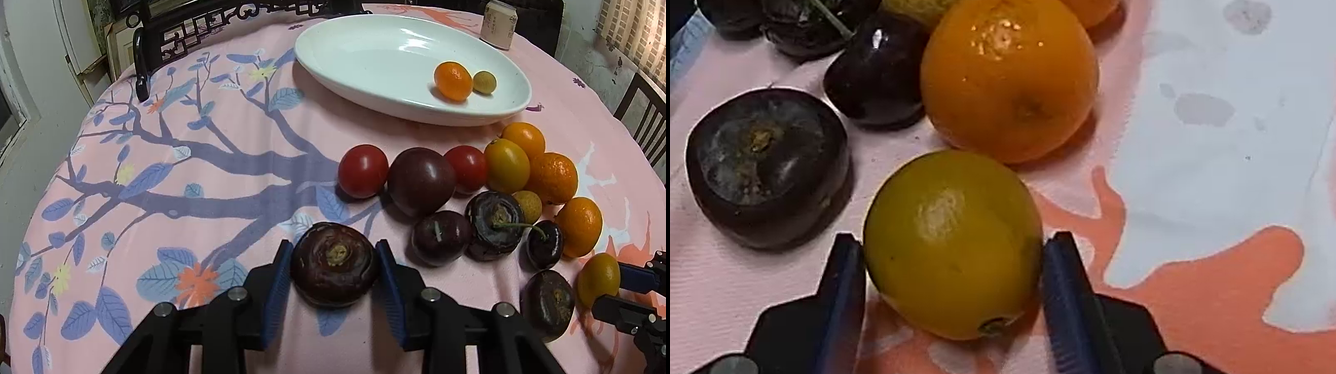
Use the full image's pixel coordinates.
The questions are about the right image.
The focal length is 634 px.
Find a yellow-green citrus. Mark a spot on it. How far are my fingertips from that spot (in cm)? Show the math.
Where the fingertips would meet: at (964, 267), depth ≈ 12.9 cm
Yellow-green citrus: at (955, 242), depth ≈ 11.3 cm
Ahead = object depth - fingertip depth = 11.3 - 12.9 = -1.6 cm
Right of the fingertips ≈ -0.2 cm
Down from the fingertips ≈ -0.9 cm
Total distance = √(ahead² + right² + down²) = √((-1.6)² + (-0.2)² + (-0.9)²) = 1.8 cm
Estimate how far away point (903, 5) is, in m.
0.178
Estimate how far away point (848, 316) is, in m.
0.103
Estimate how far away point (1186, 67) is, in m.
0.159
